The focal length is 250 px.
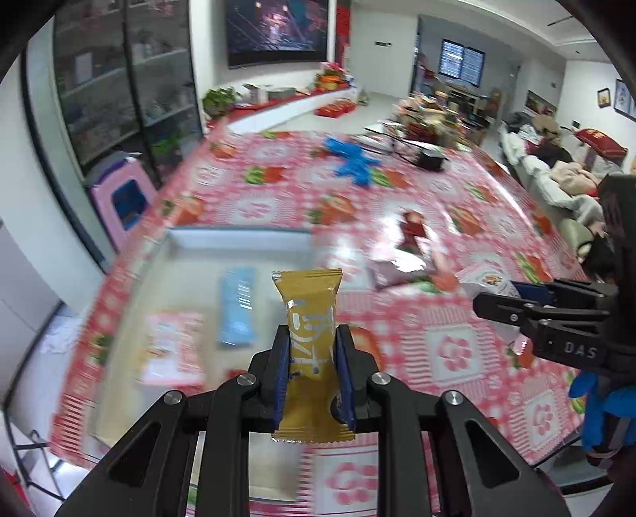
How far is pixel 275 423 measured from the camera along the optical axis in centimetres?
6.8

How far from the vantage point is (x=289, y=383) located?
102 millimetres

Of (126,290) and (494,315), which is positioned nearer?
(494,315)

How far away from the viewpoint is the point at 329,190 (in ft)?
1.371

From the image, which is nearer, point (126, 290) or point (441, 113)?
point (126, 290)

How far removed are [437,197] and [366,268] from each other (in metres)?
0.264

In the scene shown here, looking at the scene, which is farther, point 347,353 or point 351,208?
point 351,208

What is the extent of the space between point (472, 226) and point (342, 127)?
2.346m

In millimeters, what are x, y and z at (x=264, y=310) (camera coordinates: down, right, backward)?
(43, -52, -260)

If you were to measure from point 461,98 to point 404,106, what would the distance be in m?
4.989

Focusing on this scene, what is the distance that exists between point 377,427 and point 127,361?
266 millimetres

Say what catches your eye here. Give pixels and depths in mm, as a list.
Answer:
- small black box [429, 159]: 493 mm
- shallow grey tray [239, 235]: 304 mm
- crumpled glove [354, 159]: 463 mm
- worktop [457, 350]: 232 mm
- mustard-yellow packet [312, 350]: 109 mm
- light blue packet [237, 306]: 247 mm

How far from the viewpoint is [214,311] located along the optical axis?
0.256 meters

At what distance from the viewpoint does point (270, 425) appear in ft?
0.220

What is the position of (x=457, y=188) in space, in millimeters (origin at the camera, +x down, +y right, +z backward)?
(-189, 331, -463)

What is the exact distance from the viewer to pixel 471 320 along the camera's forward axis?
25.6 centimetres

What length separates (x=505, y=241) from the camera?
1.171 feet

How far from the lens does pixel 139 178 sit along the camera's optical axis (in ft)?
2.962
